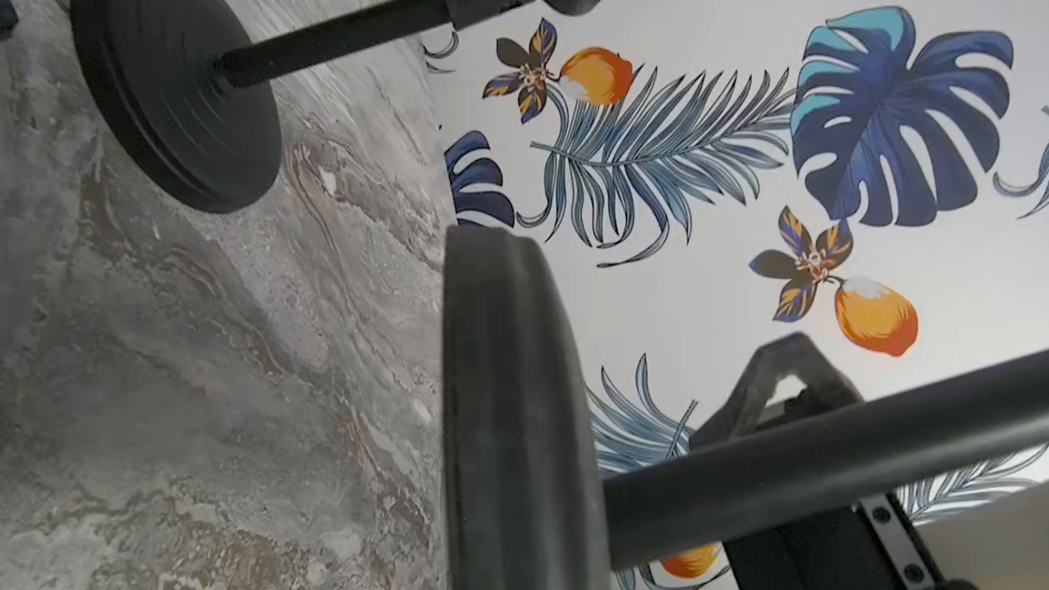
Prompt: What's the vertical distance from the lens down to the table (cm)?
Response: 18.8 cm.

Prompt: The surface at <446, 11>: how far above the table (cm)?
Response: 12.9 cm.

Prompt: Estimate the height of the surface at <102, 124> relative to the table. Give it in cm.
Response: 0.0 cm.

